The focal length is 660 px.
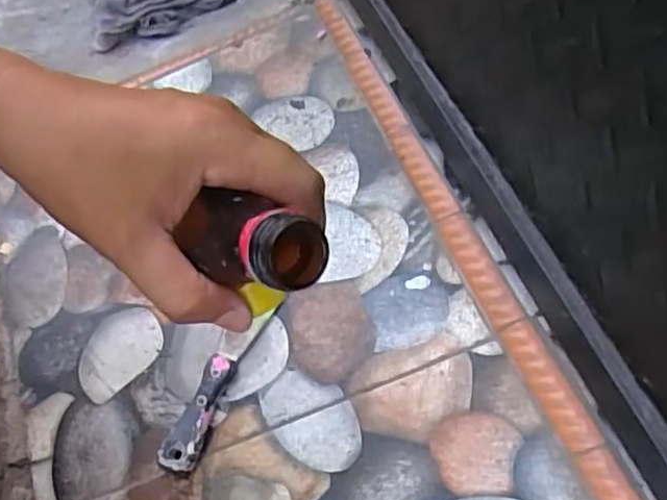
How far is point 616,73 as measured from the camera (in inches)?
14.34

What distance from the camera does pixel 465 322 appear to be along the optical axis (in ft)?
1.761

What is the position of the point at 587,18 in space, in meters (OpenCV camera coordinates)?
(0.132, -0.123, 0.373)

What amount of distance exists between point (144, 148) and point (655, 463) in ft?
1.263

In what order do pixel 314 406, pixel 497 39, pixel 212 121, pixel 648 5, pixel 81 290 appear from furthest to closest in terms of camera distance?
pixel 81 290, pixel 314 406, pixel 497 39, pixel 648 5, pixel 212 121

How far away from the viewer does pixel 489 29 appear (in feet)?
1.540

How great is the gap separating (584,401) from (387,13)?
356mm

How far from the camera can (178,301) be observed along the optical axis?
0.827 feet

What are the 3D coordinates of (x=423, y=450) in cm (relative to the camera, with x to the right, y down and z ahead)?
(6.3, 14.7, 49.9)

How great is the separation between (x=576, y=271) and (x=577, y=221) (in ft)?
0.116

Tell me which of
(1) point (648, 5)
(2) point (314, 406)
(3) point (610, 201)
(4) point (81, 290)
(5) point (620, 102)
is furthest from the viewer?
(4) point (81, 290)

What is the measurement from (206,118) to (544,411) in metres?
0.357

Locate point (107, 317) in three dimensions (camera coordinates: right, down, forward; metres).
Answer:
(-0.208, 0.062, 0.586)

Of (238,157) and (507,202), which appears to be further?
(507,202)

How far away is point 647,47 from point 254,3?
554 millimetres

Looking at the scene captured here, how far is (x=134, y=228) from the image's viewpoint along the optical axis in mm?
248

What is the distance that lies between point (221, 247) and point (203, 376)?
1.018 feet

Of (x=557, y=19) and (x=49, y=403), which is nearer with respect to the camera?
(x=557, y=19)

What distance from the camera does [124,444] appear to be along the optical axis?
0.532 meters

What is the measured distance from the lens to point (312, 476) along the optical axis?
0.500 metres

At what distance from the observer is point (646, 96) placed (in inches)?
13.88

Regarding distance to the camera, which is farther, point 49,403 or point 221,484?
point 49,403

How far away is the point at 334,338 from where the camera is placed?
0.544m
